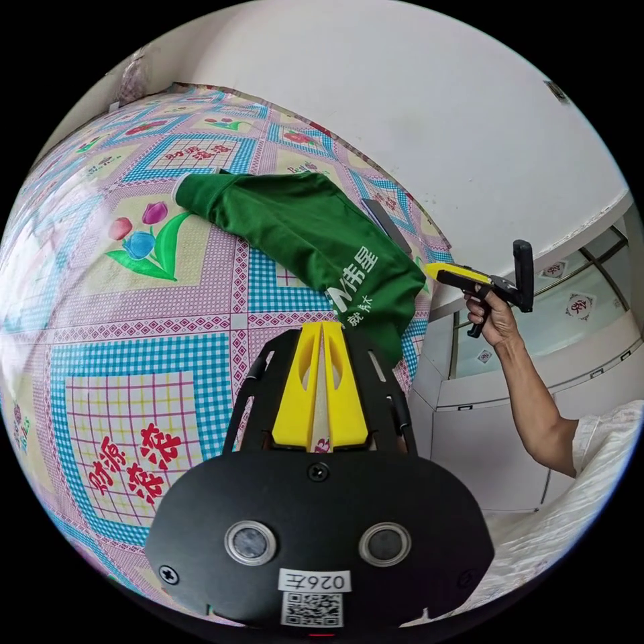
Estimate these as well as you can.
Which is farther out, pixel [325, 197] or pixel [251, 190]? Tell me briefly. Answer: Pixel [325, 197].
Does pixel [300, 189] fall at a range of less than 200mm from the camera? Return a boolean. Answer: False
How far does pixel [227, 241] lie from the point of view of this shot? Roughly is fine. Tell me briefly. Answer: Close to 276mm.
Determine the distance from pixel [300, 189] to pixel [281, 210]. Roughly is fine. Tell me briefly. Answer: Just about 98mm.
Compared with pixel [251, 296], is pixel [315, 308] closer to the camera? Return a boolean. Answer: False
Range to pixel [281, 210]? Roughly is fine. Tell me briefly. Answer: Roughly 321mm.
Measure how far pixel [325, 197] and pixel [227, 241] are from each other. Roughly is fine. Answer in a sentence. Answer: I'd say 278mm.
